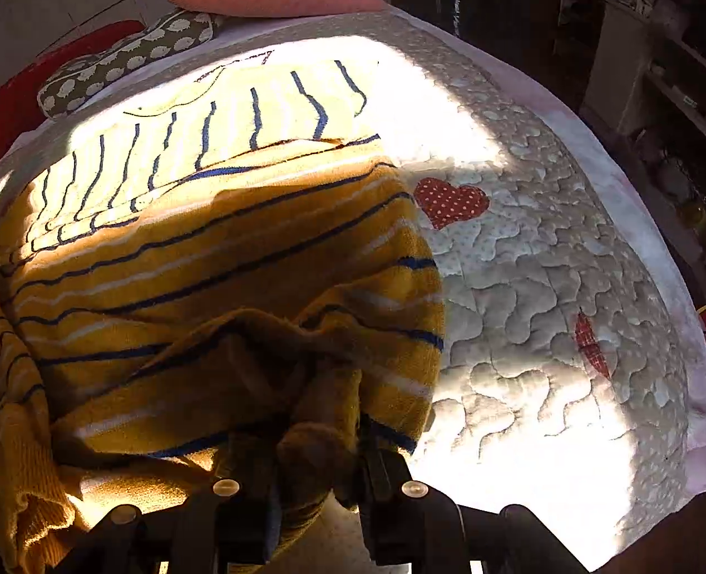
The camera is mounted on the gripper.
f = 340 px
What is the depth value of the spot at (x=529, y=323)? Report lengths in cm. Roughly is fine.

15 centimetres or so.

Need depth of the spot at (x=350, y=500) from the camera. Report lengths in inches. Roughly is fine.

Its depth is about 3 inches.

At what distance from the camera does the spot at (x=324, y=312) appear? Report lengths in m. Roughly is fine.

0.14 metres.

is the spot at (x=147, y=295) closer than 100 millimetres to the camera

no

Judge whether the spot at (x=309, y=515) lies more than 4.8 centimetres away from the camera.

yes

